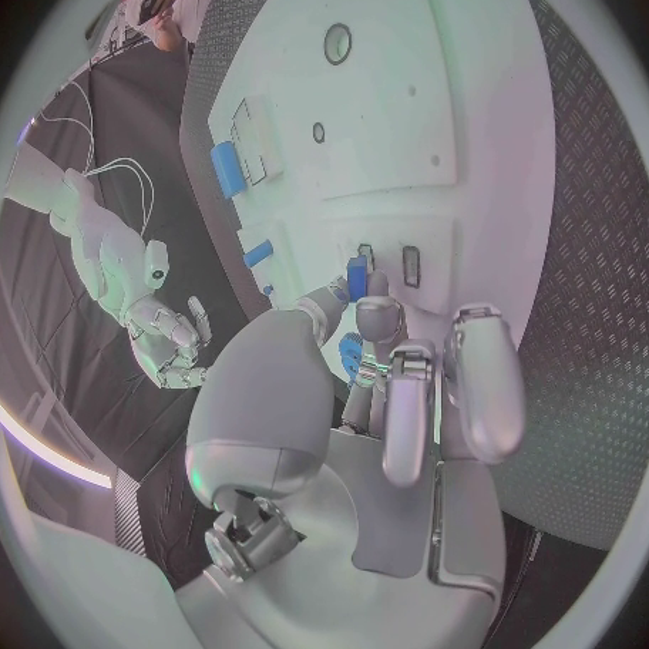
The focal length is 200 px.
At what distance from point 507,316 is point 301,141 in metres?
0.170

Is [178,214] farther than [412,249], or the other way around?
[178,214]

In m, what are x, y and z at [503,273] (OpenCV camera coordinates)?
(0.094, -0.021, 0.074)

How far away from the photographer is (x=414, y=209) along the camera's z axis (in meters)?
0.097

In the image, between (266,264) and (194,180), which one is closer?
(266,264)

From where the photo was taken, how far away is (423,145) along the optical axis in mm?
71

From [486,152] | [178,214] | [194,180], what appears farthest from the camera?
[178,214]

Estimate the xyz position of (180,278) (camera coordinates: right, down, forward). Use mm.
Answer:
(-727, -183, 813)

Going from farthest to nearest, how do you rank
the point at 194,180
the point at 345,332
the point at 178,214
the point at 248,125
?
the point at 178,214 → the point at 194,180 → the point at 345,332 → the point at 248,125

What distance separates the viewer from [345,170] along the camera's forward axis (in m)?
0.110

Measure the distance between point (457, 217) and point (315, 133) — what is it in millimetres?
103

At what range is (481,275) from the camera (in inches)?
3.33

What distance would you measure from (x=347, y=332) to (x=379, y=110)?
0.578 feet

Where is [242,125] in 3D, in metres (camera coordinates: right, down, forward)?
(-0.081, -0.153, 0.140)

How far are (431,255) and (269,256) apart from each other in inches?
7.94

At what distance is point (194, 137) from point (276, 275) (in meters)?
0.346

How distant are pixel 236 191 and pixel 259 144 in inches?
3.68

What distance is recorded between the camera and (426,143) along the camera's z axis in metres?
0.069

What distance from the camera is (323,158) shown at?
0.384ft

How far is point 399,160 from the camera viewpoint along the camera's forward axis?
83 millimetres

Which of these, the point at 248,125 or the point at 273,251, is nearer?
the point at 248,125

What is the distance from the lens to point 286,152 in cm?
14.3

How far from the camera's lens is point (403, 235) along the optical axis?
0.348ft
